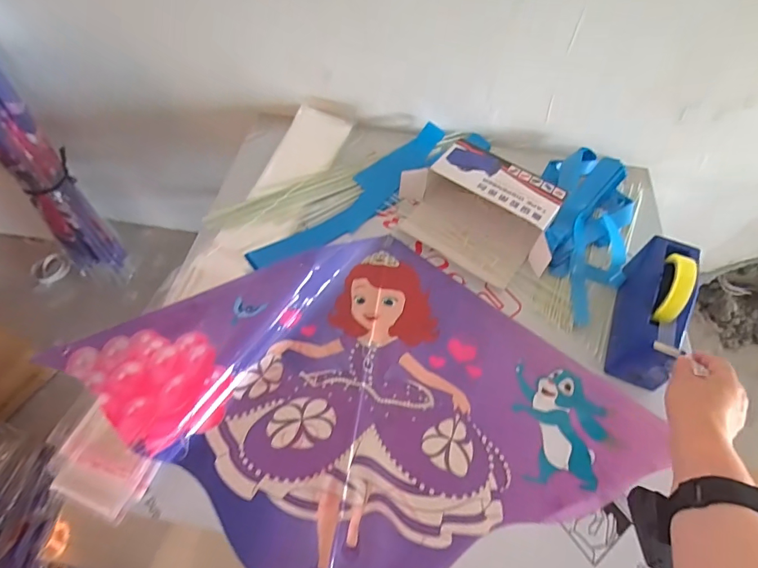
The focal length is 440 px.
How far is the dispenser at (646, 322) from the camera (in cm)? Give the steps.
Endpoints: (672, 239), (629, 384)
True size: about 20.9 cm
Size in the image = sqrt((672 - 629)^2 + (384 - 239)^2) = 151 px
Distance = focal length * true size / size in the image = 440 * 20.9 / 151 = 60.9 cm
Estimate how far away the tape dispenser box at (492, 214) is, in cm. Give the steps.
Endpoints: (404, 174), (531, 250)
True size: about 24.7 cm
Size in the image = sqrt((531 - 404)^2 + (250 - 174)^2) = 148 px
Distance = focal length * true size / size in the image = 440 * 24.7 / 148 = 73.4 cm
